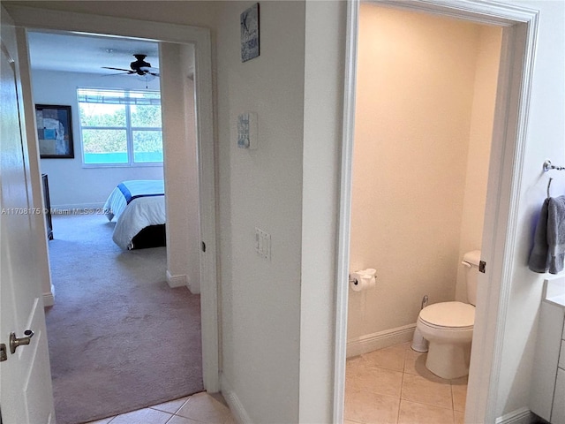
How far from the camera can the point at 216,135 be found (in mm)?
2242

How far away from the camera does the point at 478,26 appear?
2.81m

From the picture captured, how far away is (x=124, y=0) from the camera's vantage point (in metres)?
1.94

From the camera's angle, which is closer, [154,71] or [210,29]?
[210,29]

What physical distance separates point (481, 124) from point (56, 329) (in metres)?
3.46

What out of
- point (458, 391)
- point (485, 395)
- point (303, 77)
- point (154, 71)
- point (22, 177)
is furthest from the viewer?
point (154, 71)

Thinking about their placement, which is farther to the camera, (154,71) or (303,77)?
(154,71)

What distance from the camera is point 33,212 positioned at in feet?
6.30

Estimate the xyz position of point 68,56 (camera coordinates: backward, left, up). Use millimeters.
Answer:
(-5750, 2891, 2104)

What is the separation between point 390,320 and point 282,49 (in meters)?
2.15

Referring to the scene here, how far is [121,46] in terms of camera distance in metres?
4.98

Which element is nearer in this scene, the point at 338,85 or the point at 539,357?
the point at 338,85

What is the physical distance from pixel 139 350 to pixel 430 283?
2132mm

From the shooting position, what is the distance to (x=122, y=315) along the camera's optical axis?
140 inches

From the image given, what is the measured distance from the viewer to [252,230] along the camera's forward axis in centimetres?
188

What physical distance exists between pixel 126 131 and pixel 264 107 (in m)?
6.99

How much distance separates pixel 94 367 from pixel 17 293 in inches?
62.7

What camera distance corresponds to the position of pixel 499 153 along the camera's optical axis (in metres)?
1.86

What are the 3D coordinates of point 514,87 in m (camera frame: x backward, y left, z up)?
(-1.79, -0.98, 0.52)

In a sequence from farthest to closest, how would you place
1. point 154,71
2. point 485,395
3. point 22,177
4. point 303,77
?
point 154,71 > point 485,395 > point 22,177 > point 303,77

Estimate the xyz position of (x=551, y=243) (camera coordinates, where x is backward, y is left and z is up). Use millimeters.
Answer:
(-1882, -1188, -139)

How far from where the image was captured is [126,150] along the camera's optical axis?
804cm

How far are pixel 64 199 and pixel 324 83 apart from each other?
7.48 m
